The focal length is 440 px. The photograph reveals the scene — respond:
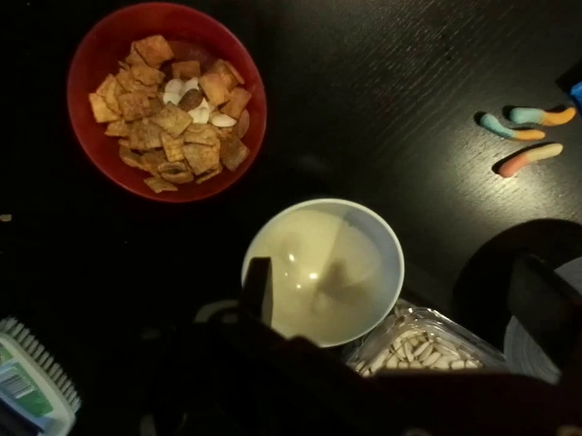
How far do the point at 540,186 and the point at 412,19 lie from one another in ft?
0.591

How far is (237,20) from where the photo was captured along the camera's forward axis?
31.5 centimetres

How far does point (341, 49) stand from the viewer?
0.326m

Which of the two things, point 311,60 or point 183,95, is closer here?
point 183,95

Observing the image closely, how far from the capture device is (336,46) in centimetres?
32.5

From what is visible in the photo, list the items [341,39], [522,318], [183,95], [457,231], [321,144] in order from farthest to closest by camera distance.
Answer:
[457,231] > [321,144] > [341,39] > [183,95] > [522,318]

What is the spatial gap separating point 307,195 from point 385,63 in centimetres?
11.7

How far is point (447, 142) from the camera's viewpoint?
0.354 m

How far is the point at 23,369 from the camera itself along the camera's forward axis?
362 mm

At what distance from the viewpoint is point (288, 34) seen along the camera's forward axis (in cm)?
32.0

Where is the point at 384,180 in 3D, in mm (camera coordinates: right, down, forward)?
(77, -31, 361)

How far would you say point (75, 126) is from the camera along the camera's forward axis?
0.282m

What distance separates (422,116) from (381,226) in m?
0.093

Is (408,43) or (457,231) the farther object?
(457,231)

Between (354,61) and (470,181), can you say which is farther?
(470,181)

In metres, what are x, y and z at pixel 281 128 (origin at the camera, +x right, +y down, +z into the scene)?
(-0.007, -0.069, 0.342)

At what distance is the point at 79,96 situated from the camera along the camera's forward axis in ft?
0.928

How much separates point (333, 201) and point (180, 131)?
0.120 meters

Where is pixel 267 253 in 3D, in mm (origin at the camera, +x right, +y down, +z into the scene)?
(-19, 29, 362)

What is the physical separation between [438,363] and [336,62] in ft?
0.830

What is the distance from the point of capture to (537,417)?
0.256ft

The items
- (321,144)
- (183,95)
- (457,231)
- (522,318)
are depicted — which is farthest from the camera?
(457,231)

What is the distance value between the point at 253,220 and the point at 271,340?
0.874ft
